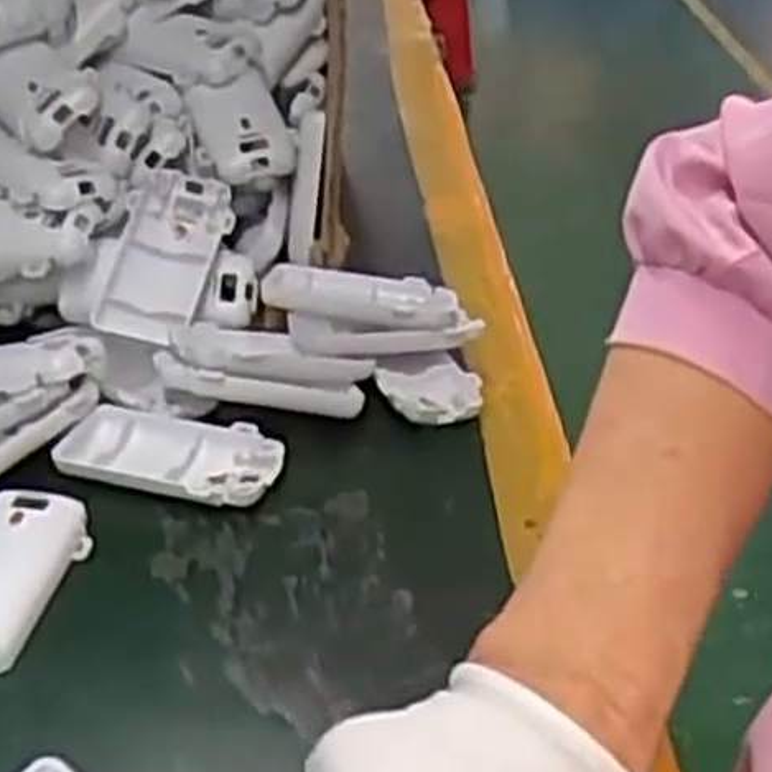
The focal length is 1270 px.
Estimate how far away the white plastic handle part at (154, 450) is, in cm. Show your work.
Endpoints: (59, 441), (281, 473)
True size ≈ 10.1 cm
Size in the image = sqrt((281 - 59)^2 + (473 - 441)^2) = 224 px
Distance = focal length * true size / size in the image = 1270 * 10.1 / 224 = 57.3 cm
